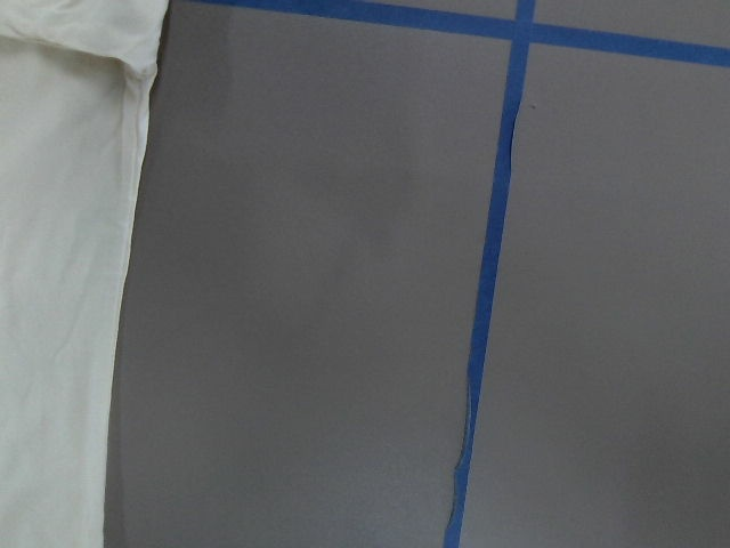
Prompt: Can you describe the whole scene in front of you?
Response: I see a plain grey surface marked with strips of blue tape that cross near the top. A piece of white or cream fabric lies along the left side, with a fold at its upper end. The rest of the surface looks mostly empty.

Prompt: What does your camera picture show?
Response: It shows a pale piece of cloth on the left side of a grey surface that has crossing lines of blue tape on it.

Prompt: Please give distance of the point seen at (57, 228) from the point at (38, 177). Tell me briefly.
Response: Best guess: 2.8 cm.

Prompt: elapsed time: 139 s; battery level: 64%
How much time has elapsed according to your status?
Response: The elapsed time is 139 s.

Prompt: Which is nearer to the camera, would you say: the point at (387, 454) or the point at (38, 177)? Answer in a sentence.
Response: The point at (38, 177) is closer to the camera.

